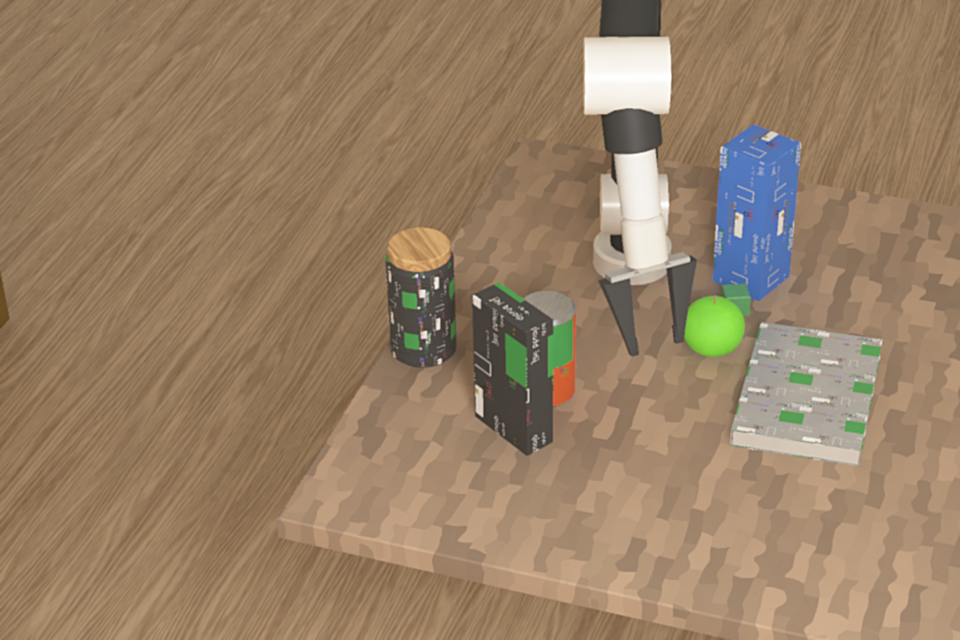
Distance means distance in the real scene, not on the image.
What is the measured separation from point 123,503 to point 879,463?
5.190 ft

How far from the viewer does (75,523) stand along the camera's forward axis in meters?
3.339

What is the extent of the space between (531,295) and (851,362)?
1.249ft

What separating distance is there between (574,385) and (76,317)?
5.768 feet

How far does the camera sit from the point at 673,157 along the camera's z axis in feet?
13.912

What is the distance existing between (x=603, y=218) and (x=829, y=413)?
0.385 m

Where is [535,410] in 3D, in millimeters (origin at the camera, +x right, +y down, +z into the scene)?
(61, 99, 2185)

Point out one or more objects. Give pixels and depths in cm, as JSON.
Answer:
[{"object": "jar", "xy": [421, 297], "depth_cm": 228.2}]

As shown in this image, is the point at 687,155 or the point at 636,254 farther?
the point at 687,155

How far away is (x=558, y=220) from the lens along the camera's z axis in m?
2.597

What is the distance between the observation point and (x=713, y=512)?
2134 millimetres

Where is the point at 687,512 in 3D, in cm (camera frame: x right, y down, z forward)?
(22.1, 20.5, 213.5)

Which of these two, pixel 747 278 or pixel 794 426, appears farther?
pixel 747 278

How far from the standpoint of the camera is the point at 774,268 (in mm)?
2441

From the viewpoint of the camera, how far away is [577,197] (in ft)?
8.662

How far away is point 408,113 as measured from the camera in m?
4.410

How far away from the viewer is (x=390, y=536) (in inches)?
83.20

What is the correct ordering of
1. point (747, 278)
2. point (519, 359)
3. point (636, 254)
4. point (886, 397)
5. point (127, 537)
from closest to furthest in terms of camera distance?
point (636, 254)
point (519, 359)
point (886, 397)
point (747, 278)
point (127, 537)
